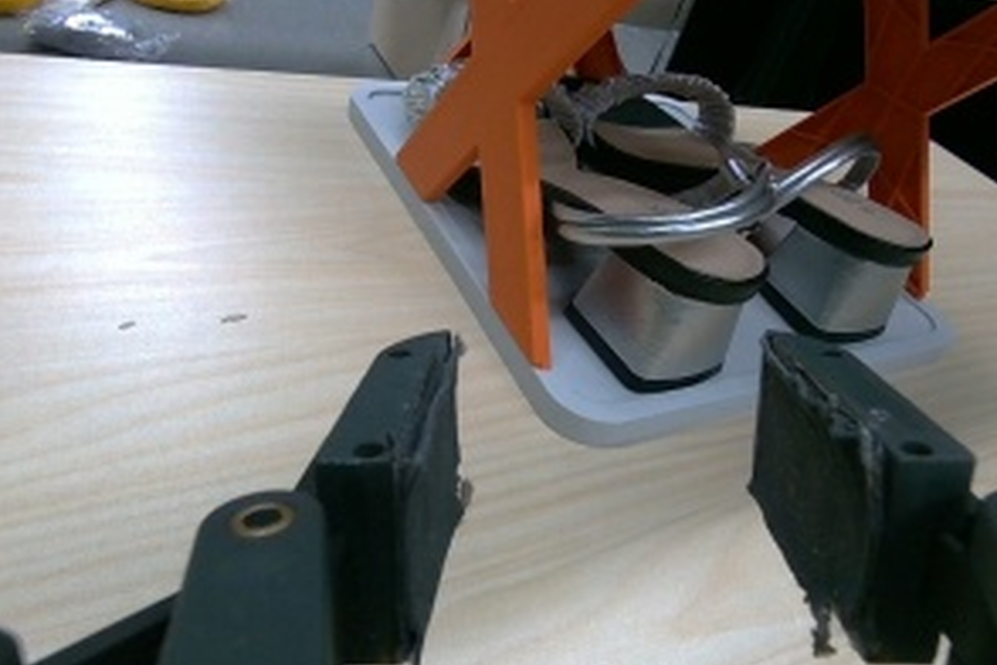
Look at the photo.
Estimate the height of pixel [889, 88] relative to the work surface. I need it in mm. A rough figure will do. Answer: 92 mm
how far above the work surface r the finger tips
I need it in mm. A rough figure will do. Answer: 108 mm
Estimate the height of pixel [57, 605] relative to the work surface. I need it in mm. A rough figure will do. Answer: 0 mm
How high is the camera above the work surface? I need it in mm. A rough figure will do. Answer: 180 mm
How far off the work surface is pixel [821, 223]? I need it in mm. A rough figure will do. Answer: 56 mm
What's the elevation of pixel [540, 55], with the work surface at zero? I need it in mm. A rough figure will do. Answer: 103 mm
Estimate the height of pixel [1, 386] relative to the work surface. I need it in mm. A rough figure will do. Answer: 0 mm
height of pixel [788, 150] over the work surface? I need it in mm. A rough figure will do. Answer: 34 mm
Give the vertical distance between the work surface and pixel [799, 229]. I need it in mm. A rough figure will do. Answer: 47 mm
